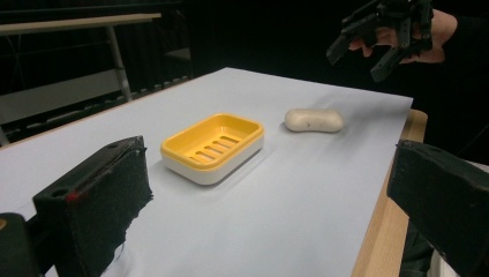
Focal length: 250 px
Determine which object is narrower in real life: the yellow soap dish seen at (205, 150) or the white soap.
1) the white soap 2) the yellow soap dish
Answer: 1
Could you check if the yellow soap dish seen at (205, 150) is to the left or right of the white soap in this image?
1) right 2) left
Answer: 2
